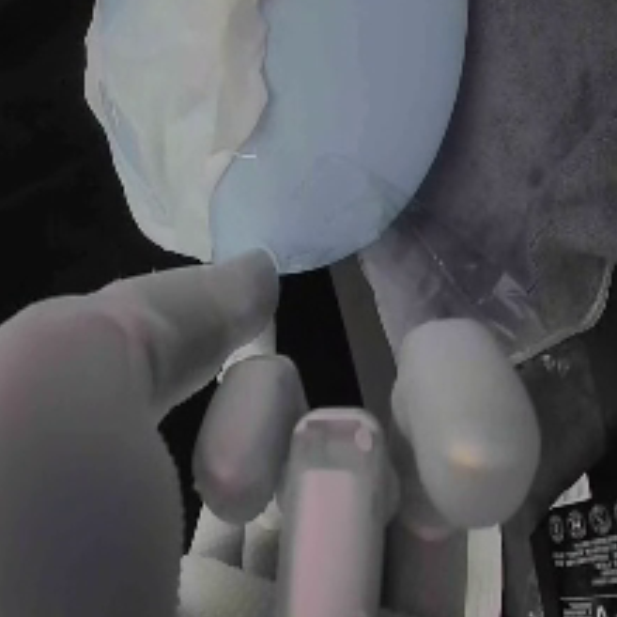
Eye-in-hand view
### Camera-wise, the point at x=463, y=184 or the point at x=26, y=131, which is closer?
The point at x=463, y=184.

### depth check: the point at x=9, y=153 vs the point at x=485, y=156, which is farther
The point at x=9, y=153.

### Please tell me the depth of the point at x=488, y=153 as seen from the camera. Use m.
0.181 m.

